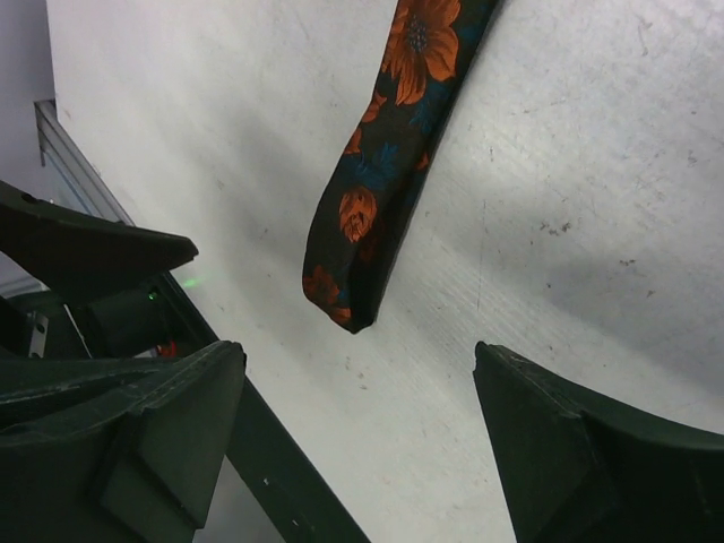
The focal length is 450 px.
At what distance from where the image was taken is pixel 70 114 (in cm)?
45.5

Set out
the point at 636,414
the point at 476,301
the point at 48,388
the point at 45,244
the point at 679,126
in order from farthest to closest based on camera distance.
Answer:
the point at 45,244
the point at 476,301
the point at 48,388
the point at 679,126
the point at 636,414

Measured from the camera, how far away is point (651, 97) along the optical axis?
0.13 m

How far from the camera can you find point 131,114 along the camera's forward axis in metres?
0.36

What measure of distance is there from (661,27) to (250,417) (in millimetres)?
375

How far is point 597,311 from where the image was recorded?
0.16 m

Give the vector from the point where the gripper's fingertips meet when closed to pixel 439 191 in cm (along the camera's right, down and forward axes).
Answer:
(3.7, -5.2, 4.0)

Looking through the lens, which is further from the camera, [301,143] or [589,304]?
[301,143]

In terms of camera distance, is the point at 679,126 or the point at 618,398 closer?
the point at 679,126

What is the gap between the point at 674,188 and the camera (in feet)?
0.44

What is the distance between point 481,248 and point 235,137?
172mm

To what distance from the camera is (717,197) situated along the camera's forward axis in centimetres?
12.7

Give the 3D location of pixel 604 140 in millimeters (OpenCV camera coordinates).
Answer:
(78, -41, 141)

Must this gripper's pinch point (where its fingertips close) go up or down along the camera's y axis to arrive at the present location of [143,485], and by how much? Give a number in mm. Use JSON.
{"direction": "down", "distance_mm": 19}

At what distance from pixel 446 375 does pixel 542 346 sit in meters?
0.06

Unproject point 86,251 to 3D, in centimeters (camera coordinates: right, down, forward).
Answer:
(-14.1, -0.9, 22.7)

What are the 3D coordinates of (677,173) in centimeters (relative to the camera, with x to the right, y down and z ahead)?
(9.5, -2.9, 13.1)

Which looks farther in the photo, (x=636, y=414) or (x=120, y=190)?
(x=120, y=190)

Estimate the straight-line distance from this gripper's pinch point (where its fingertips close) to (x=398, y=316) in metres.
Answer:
0.08

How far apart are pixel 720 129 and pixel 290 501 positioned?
392 millimetres

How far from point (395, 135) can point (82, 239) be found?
16.5 centimetres

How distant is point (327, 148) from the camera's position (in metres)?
0.23

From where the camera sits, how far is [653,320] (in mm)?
149

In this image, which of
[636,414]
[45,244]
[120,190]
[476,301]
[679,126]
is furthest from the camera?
[120,190]

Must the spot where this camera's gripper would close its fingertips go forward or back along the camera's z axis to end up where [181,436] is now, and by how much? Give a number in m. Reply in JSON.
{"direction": "back", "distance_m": 0.056}

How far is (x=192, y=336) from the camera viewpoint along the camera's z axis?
1.301ft

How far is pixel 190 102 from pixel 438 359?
0.23m
